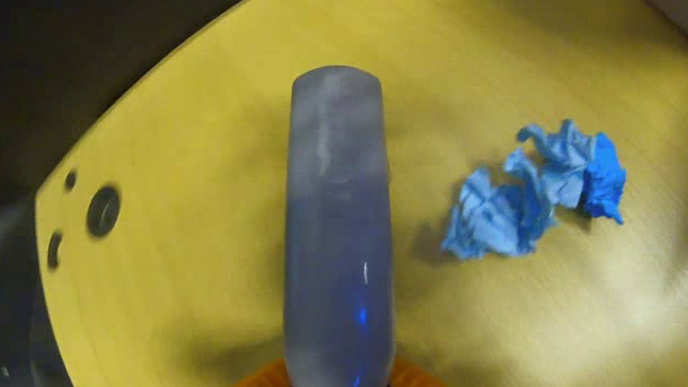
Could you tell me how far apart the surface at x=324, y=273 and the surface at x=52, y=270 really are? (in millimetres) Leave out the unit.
271

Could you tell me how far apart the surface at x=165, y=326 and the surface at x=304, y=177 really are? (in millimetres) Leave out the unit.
138

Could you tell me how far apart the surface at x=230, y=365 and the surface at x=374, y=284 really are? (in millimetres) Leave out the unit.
104

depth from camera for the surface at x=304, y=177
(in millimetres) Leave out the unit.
122

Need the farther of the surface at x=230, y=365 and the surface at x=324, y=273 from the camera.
surface at x=230, y=365

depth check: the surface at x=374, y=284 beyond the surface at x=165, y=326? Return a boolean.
false

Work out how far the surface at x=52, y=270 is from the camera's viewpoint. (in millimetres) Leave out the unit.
217

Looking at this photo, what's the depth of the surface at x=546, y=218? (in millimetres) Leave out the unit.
125

